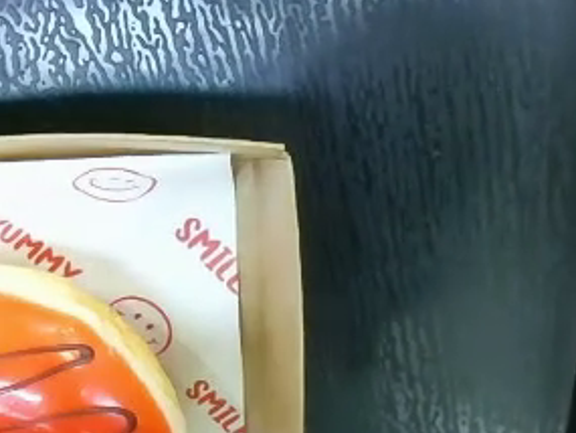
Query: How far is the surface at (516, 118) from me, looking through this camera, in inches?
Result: about 6.4 inches
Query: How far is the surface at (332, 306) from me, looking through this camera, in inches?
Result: about 7.1 inches
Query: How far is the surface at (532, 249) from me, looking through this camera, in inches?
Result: about 6.8 inches
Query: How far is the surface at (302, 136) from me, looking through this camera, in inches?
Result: about 6.5 inches
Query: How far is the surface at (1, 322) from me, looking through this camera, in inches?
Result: about 5.5 inches
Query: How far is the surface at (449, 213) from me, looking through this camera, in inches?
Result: about 6.7 inches
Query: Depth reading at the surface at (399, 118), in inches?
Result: about 6.5 inches
